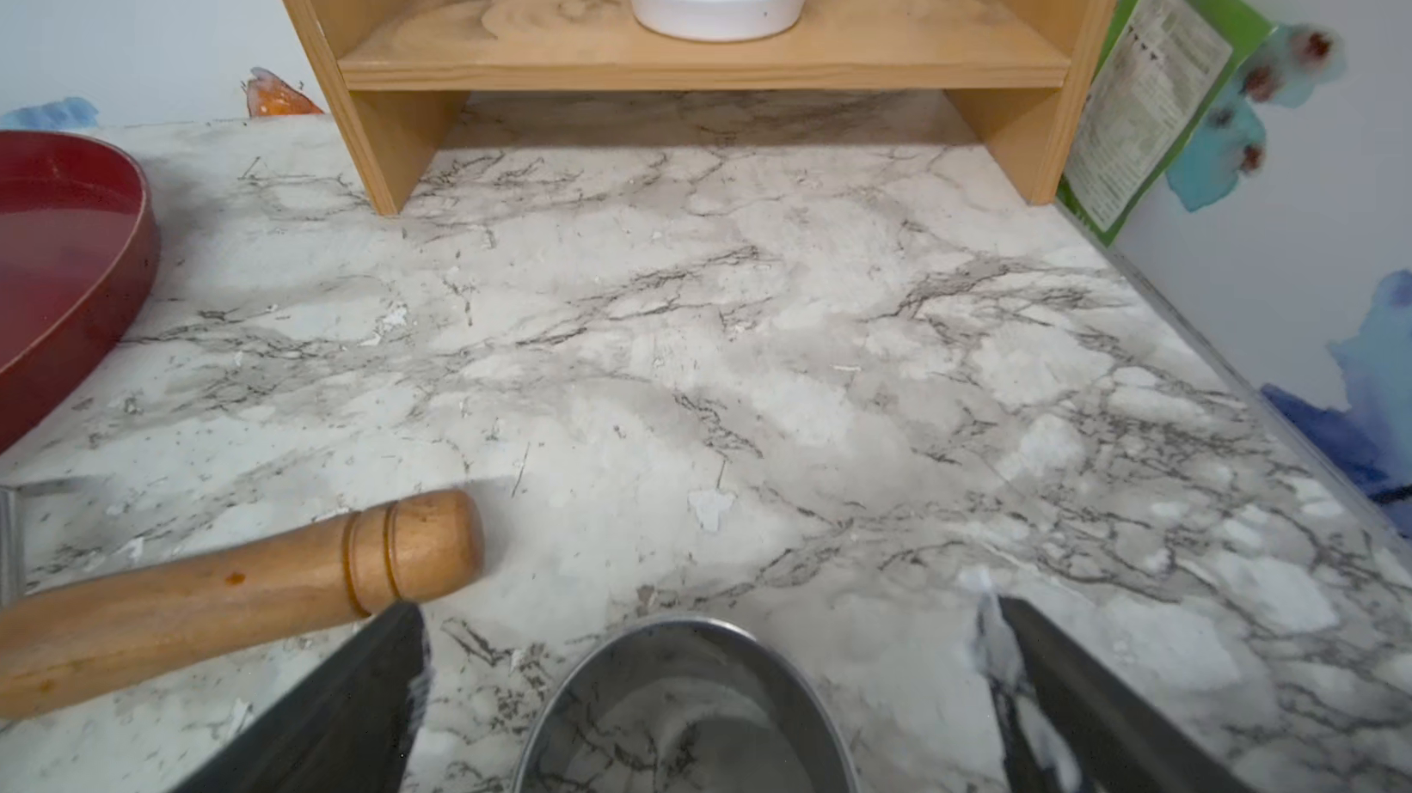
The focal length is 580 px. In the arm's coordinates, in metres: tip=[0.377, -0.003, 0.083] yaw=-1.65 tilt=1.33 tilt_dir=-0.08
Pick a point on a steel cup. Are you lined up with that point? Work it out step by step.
Steel cup: at (683, 726)
Spot straight below the gripper: (692, 772)
Offset right in the image ≈ -0.003 m
Offset up in the image ≈ 0.010 m
Image right, in the arm's axes = (cos(yaw), sin(yaw)) = (cos(-1.65), sin(-1.65)) = (-0.079, -0.997)
Image up, in the arm's axes = (-sin(yaw), cos(yaw)) = (0.997, -0.079)
Move = offset right * image right + offset up * image up = -0.003 * (-0.079, -0.997) + 0.010 * (0.997, -0.079) = (0.010, 0.002) m
Goal = tip + move = (0.377, -0.003) + (0.010, 0.002) = (0.387, -0.001) m
Distance to move = sqrt(0.010^2 + 0.002^2) = 0.010 m
Lined up (within 0.02 m)? 0.010 < 0.02, so yes
